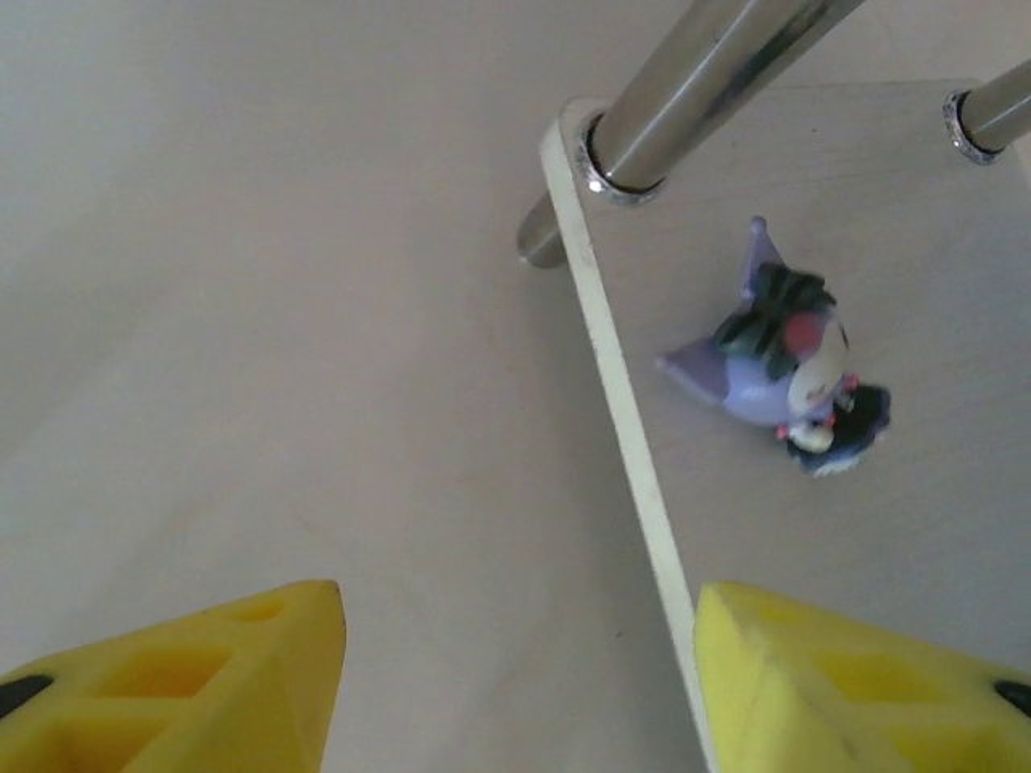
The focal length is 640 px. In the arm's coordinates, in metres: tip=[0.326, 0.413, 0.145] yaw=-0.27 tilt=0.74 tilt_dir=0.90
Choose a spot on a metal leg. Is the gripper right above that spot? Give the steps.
Metal leg: pixel (728, 47)
Spot straight below the gripper: (389, 559)
Offset right in the picture ≈ 0.051 m
Offset up in the picture ≈ 0.117 m
Picture right, in the arm's axes = (cos(yaw), sin(yaw)) = (cos(-0.27), sin(-0.27)) = (0.964, -0.267)
Picture up, in the arm's axes = (-sin(yaw), cos(yaw)) = (0.267, 0.964)
Move = offset right × picture right + offset up × picture up = 0.051 × (0.964, -0.267) + 0.117 × (0.267, 0.964) = (0.080, 0.099) m
Goal = tip + move = (0.326, 0.413) + (0.080, 0.099) = (0.406, 0.512) m
Distance to move = √(0.080² + 0.099²) = 0.127 m
Lined up (within 0.02 m)? 0.127 ≥ 0.02, so no
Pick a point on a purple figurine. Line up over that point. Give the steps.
Purple figurine: pixel (770, 366)
Spot straight below the gripper: (389, 559)
Offset right in the picture ≈ 0.076 m
Offset up in the picture ≈ 0.050 m
Picture right, in the arm's axes = (cos(yaw), sin(yaw)) = (cos(-0.27), sin(-0.27)) = (0.964, -0.267)
Picture up, in the arm's axes = (-sin(yaw), cos(yaw)) = (0.267, 0.964)
Move = offset right × picture right + offset up × picture up = 0.076 × (0.964, -0.267) + 0.050 × (0.267, 0.964) = (0.087, 0.028) m
Goal = tip + move = (0.326, 0.413) + (0.087, 0.028) = (0.413, 0.441) m
Distance to move = √(0.087² + 0.028²) = 0.091 m
Already lined up (within 0.02 m)? 0.091 ≥ 0.02, so no
